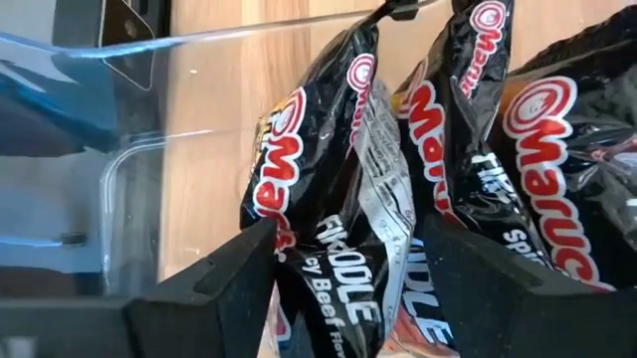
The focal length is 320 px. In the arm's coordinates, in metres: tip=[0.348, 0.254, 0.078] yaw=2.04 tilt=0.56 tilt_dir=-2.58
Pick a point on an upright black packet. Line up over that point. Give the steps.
Upright black packet: pixel (342, 199)
Spot straight below the gripper: (348, 235)
Error right in the picture ≈ -0.001 m
Error up in the picture ≈ 0.011 m
Picture right, in the arm's axes = (cos(yaw), sin(yaw)) = (cos(2.04), sin(2.04)) = (-0.452, 0.892)
Picture up, in the arm's axes = (-sin(yaw), cos(yaw)) = (-0.892, -0.452)
Move = error right × picture right + error up × picture up = -0.001 × (-0.452, 0.892) + 0.011 × (-0.892, -0.452) = (-0.009, -0.006) m
Goal = tip + move = (0.348, 0.254) + (-0.009, -0.006) = (0.339, 0.248) m
Distance to move = √((-0.009)² + (-0.006)²) = 0.011 m
Lined up already (within 0.02 m)? 0.011 < 0.02, so yes
